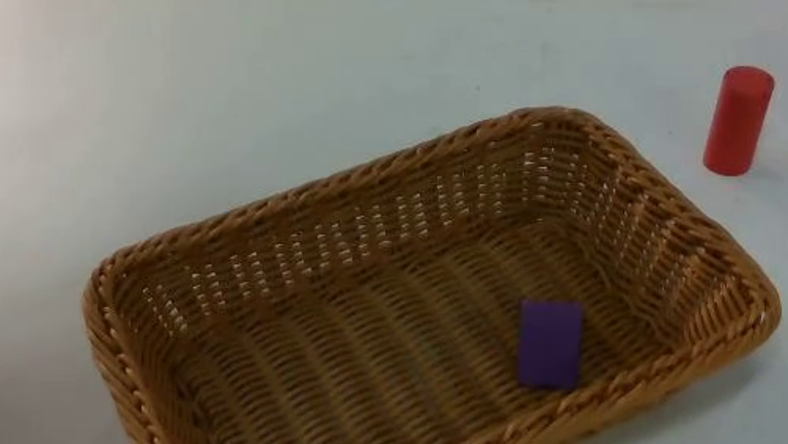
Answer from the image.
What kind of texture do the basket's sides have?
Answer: A woven wicker texture
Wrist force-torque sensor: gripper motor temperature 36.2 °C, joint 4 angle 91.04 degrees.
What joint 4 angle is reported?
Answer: 91.04 degrees
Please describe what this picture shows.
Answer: A brown wicker basket with a purple block inside it rests on a pale surface, and a red cylinder stands outside the basket.
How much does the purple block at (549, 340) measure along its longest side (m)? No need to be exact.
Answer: approximately 0.04 m
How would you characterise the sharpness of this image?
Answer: Slightly soft and blurry
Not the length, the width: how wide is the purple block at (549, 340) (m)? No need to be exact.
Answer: approximately 0.03 m
